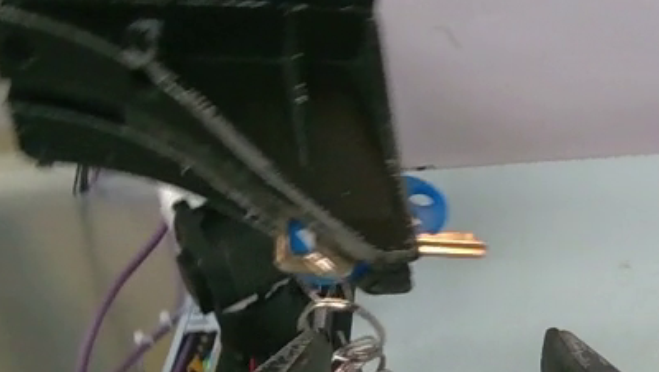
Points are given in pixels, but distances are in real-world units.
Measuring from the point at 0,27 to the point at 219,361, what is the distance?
42.5cm

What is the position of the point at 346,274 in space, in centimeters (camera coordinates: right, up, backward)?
(0.5, -2.1, -17.0)

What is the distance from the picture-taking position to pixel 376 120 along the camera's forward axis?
19.2 cm

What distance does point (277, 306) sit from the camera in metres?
0.538

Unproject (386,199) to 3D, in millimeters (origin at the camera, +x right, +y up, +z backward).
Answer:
(14, -4, -173)

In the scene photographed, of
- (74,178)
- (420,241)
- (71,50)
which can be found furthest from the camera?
(74,178)

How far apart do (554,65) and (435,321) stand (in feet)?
1.088

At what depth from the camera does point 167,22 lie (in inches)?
7.86

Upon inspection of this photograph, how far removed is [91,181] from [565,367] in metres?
0.802

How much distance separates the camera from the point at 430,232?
176 millimetres

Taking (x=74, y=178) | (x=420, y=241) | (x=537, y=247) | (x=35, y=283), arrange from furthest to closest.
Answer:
1. (x=74, y=178)
2. (x=35, y=283)
3. (x=537, y=247)
4. (x=420, y=241)

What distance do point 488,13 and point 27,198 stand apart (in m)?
0.545

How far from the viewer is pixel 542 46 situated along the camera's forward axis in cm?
73.5

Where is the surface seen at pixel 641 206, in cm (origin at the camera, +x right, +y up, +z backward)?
(29.8, -1.8, -64.3)

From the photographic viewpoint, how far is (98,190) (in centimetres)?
83.8

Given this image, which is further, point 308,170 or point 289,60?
point 289,60

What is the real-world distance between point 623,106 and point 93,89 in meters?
0.681

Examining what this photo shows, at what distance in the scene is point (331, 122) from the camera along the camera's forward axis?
7.53 inches

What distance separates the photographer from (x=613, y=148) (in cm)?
78.8

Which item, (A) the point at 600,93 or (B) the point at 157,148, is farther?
(A) the point at 600,93

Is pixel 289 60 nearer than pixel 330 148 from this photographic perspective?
No

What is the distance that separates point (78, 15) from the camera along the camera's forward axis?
0.193m

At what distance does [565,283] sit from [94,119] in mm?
466
